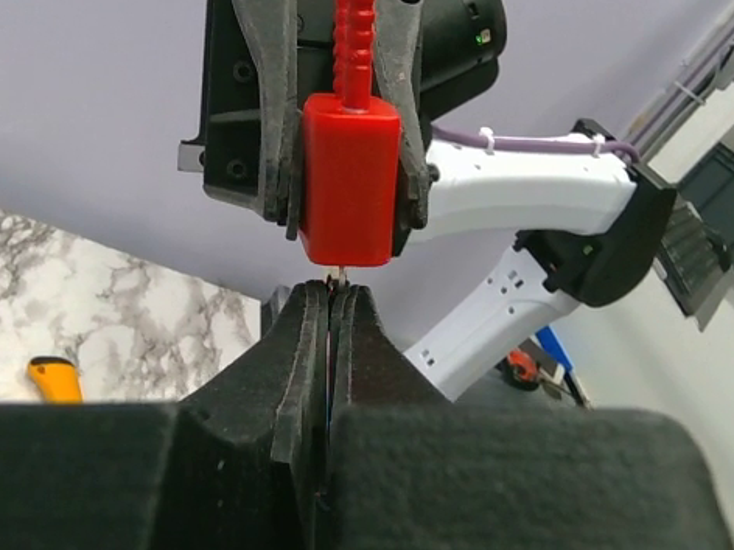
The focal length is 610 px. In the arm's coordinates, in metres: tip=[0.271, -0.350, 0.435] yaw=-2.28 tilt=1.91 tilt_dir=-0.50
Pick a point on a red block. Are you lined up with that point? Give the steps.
Red block: pixel (352, 148)
Going straight down, the gripper lands at: (335, 299)
Error right in the picture ~ -0.019 m (measured parallel to the ground, though from here the point appears right of the landing spot)
Error up in the picture ~ -0.016 m (measured parallel to the ground, though from here the point appears above the landing spot)
Picture right, in the arm's axes = (cos(yaw), sin(yaw)) = (cos(-2.28), sin(-2.28)) = (-0.651, -0.759)
Picture up, in the arm's axes = (-sin(yaw), cos(yaw)) = (0.759, -0.651)
Move = error right * picture right + error up * picture up = -0.019 * (-0.651, -0.759) + (-0.016) * (0.759, -0.651) = (0.000, 0.025) m
Goal = tip + move = (0.271, -0.350) + (0.000, 0.025) = (0.271, -0.325) m
Distance to move = sqrt(0.000**2 + 0.025**2) = 0.025 m
Lined up (within 0.02 m)? 0.025 >= 0.02, so no
